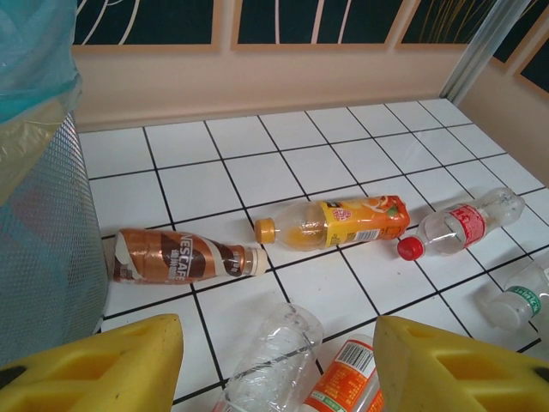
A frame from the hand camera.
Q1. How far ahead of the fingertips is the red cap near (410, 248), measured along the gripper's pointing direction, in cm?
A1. 29.9 cm

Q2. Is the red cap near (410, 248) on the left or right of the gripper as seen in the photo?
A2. right

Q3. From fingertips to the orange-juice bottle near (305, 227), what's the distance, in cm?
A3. 31.7 cm

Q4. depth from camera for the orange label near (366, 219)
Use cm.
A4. 42.8 cm

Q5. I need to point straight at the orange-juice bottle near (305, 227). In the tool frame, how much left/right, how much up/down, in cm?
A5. right: 3.6 cm; down: 13.0 cm

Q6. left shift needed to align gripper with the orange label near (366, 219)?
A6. no

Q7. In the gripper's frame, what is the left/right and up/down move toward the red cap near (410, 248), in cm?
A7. right: 17.4 cm; down: 16.8 cm

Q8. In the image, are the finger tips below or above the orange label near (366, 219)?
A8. below

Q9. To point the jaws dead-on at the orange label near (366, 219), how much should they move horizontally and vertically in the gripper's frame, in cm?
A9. right: 11.5 cm; down: 13.1 cm

